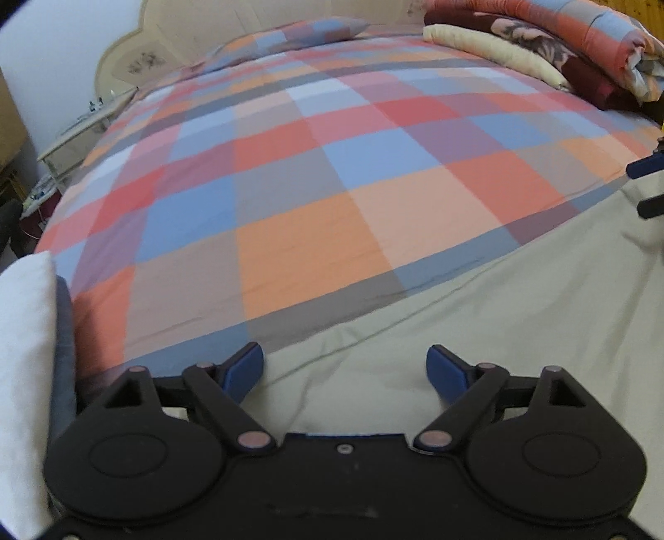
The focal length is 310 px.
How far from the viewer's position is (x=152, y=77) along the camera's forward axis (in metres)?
0.966

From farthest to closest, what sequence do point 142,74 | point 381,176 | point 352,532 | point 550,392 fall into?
point 142,74, point 381,176, point 550,392, point 352,532

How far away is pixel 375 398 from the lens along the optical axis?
0.150m

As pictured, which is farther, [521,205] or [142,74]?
[142,74]

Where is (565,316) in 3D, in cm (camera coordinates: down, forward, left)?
(3.0, 15.3, -14.0)

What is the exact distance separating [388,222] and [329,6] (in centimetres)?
142.4

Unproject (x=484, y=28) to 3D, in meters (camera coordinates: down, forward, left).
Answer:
(-0.726, 0.632, -0.433)

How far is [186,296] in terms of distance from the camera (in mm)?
209

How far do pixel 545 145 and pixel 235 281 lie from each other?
39.7cm

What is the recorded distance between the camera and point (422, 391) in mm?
148

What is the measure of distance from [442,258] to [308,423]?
0.462ft

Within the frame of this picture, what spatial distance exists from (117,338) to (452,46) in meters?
1.096

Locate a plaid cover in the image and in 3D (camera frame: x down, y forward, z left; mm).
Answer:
(332, 165), at (-106, 305, 9)

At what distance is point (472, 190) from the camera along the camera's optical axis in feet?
0.850

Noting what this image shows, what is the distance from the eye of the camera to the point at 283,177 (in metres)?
0.300

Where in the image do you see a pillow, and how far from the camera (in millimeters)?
(307, 30), 841 millimeters

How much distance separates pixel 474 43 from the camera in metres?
0.675

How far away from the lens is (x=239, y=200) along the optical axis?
282 millimetres

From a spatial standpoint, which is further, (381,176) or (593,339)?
(381,176)
